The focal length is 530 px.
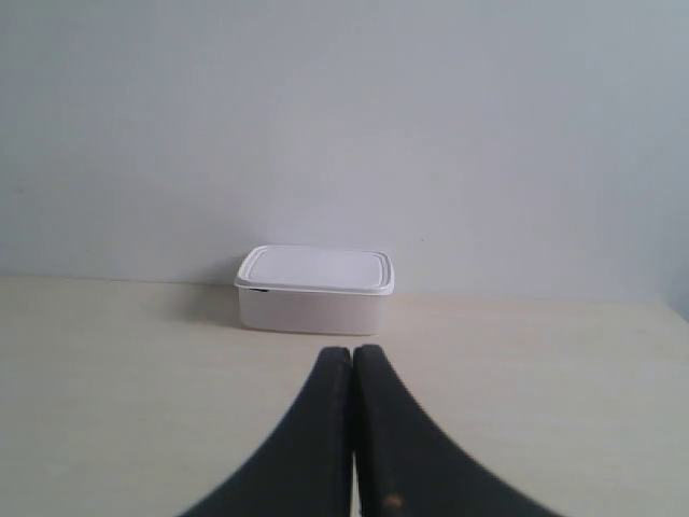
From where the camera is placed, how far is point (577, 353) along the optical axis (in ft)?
2.03

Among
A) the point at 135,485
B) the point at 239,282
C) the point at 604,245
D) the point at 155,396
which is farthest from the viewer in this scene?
the point at 604,245

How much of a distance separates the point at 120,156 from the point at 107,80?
0.312 feet

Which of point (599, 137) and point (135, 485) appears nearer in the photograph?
point (135, 485)

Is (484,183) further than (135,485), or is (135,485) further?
(484,183)

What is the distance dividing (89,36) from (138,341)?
0.37 meters

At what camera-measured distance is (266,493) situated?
0.07m

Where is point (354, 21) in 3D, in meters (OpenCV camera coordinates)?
(0.013, -0.253, 0.623)

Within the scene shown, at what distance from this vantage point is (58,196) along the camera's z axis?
0.71m

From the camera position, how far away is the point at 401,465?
72mm

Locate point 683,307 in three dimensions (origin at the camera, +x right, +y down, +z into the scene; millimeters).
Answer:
(478, 98, 754)

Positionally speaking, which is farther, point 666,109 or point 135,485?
point 666,109

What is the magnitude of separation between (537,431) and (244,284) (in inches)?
13.18

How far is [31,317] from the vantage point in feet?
2.09

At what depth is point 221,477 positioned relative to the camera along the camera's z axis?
0.41 metres

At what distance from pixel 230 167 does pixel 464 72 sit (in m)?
0.32

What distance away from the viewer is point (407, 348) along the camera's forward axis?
610mm

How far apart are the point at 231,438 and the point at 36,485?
146 millimetres

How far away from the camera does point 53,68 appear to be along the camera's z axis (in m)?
0.65

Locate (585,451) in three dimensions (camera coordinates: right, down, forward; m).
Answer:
(0.208, 0.184, 0.461)

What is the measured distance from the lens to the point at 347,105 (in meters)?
0.66

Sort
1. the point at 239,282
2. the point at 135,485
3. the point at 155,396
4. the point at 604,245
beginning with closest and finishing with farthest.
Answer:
the point at 135,485 < the point at 155,396 < the point at 239,282 < the point at 604,245

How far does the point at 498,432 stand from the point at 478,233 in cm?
30.4
